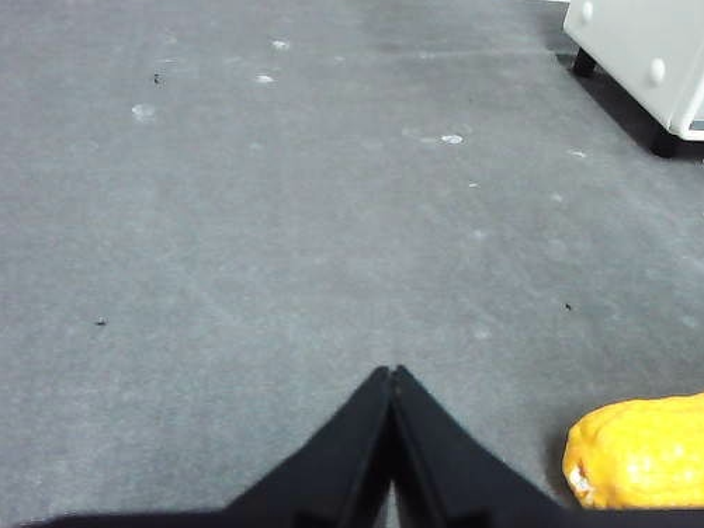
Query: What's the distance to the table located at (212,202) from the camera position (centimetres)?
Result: 35 cm
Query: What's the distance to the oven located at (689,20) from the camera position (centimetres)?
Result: 41 cm
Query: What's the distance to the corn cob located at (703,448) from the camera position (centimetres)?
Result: 20 cm
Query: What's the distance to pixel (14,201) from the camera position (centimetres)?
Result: 33 cm
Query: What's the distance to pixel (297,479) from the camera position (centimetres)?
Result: 9 cm
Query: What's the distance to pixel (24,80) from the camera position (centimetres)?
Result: 43 cm
